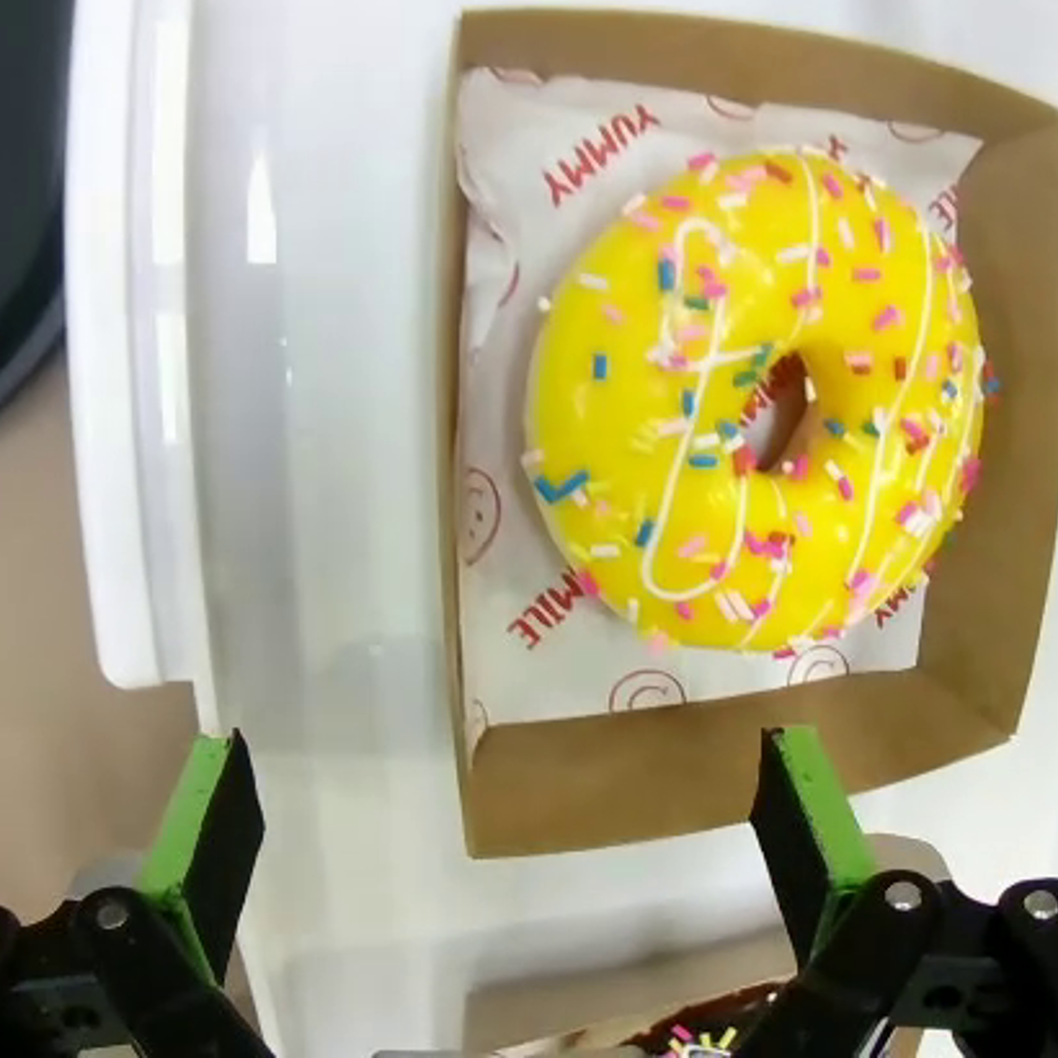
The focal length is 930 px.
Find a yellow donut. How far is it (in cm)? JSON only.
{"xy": [767, 256], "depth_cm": 14.2}
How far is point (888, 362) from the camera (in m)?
0.154
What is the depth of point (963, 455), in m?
0.164
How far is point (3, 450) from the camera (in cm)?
15.0
